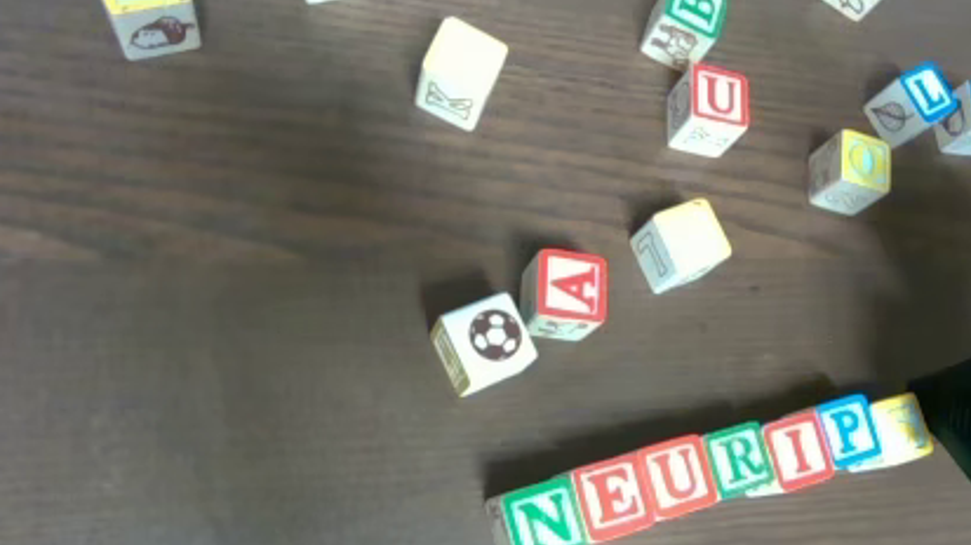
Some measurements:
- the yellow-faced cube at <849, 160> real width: 4.0 centimeters
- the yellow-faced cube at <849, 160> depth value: 38.4 centimeters
